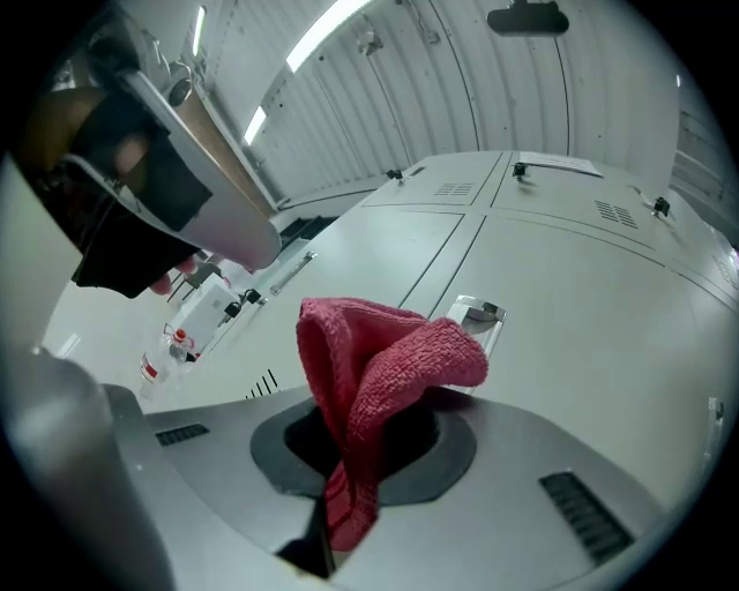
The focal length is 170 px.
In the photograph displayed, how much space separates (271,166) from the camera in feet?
10.343

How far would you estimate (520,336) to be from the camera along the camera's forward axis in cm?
10.6

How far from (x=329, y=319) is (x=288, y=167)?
410.0 cm

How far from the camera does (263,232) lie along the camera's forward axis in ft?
0.236

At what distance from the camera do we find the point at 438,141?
3.976 ft

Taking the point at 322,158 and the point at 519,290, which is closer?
the point at 519,290

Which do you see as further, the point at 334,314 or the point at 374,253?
the point at 374,253

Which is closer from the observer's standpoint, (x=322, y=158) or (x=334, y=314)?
(x=334, y=314)

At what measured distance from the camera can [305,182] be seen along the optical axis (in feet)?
9.946

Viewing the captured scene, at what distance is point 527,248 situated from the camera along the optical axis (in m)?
0.149

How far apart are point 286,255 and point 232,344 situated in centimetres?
306.8

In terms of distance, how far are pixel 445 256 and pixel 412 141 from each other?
1.860 m

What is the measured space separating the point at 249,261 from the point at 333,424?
0.085 metres

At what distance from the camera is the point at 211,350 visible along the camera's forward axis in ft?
0.854

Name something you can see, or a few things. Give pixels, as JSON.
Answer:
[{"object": "red cloth", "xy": [386, 353]}]

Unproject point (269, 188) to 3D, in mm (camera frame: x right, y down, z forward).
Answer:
(-2505, -2595, 3665)

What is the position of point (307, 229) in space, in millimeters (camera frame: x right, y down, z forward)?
(-1287, -1312, 3416)

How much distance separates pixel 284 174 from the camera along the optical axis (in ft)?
10.346
